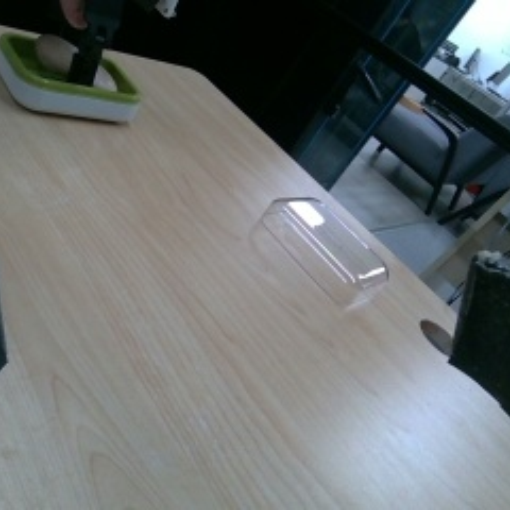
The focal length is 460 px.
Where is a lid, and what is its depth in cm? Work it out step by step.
Location: (321, 249)
Edges: (278, 200), (368, 290)
Apparent size = sqrt((368 - 278)^2 + (290 - 200)^2) = 127 px
Physical size ≈ 12.8 cm
Depth = focal length * physical size / apparent size = 460 * 12.8 / 127 = 46.4 cm
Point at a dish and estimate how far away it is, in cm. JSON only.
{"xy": [66, 90], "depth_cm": 42.3}
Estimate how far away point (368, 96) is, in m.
1.529
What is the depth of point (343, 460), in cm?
28.5
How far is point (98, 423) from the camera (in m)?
0.232
